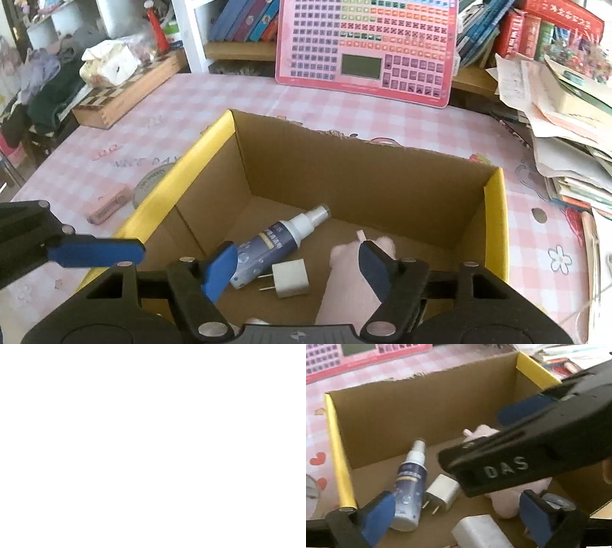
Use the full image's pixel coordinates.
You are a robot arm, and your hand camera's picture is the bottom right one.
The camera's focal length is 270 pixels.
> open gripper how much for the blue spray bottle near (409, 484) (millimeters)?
34 mm.
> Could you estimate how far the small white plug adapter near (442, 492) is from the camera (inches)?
11.0 in.
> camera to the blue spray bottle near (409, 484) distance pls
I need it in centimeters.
27.7 cm.
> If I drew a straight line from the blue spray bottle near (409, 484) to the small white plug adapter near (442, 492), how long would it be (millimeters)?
35 mm.
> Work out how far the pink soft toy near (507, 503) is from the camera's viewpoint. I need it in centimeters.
26.0 cm.
